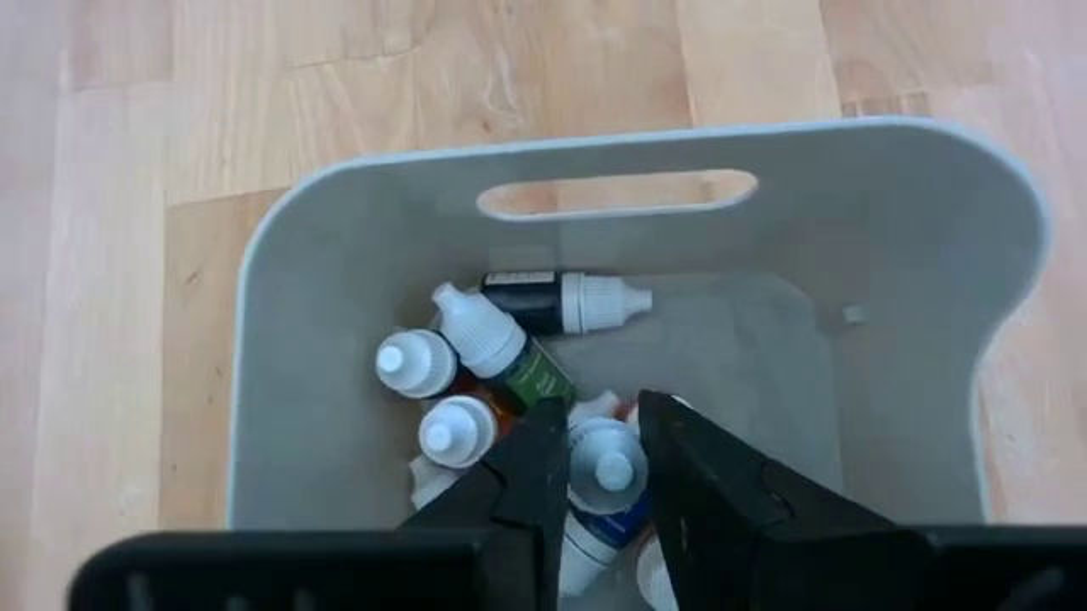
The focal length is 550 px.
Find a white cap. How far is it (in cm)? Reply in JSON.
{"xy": [598, 445], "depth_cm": 9.5}
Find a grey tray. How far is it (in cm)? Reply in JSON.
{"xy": [340, 255], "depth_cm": 12.2}
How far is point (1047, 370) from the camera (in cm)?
15.9
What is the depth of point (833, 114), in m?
0.181
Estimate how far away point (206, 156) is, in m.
0.203
